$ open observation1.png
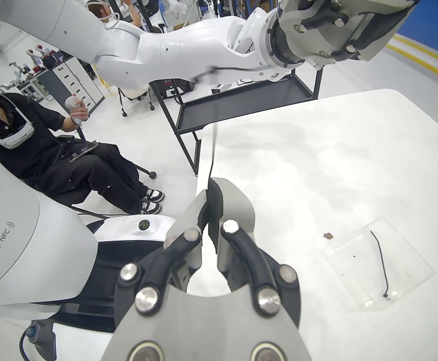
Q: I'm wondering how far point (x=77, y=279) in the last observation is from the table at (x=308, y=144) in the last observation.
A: ~60.7 cm
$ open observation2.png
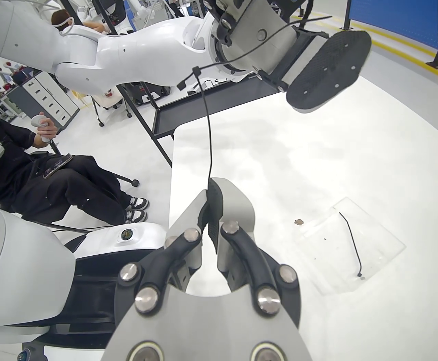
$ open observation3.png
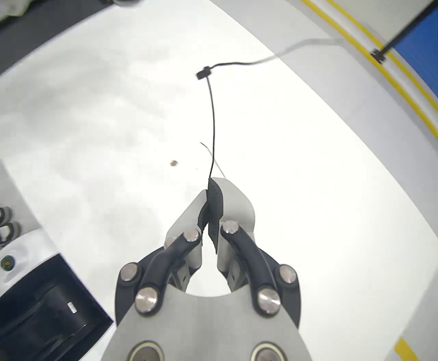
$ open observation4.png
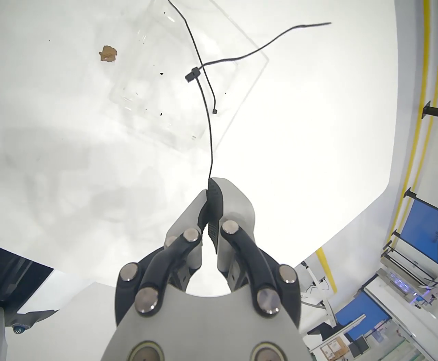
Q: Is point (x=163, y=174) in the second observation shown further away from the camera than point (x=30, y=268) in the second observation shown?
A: yes
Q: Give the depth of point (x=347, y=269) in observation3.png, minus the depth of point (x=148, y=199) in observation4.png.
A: 8.5 cm
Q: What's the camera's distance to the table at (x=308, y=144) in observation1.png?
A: ~39.3 cm
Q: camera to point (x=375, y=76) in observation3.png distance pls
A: ~118.4 cm
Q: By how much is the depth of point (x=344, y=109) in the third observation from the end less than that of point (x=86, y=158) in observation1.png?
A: 37.9 cm
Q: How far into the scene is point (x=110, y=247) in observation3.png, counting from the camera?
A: ~26.6 cm
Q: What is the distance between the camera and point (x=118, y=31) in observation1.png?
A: ~28.8 cm
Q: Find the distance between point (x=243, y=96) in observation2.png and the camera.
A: ~83.1 cm
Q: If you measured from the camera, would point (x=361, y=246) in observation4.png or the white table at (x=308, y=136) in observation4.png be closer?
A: the white table at (x=308, y=136) in observation4.png
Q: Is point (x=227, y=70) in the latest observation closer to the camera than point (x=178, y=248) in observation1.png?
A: no
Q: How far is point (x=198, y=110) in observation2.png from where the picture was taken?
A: ~86.1 cm
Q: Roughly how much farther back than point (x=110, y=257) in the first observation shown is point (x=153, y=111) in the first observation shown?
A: ~132.1 cm
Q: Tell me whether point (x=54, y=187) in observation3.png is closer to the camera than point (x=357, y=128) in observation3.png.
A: yes
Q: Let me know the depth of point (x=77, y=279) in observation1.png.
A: ~34.8 cm
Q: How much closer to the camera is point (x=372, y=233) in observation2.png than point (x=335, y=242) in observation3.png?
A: 7.1 cm
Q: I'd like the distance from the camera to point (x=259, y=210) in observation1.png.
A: ~32.5 cm
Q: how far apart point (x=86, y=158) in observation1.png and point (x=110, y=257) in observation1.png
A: ~46.4 cm
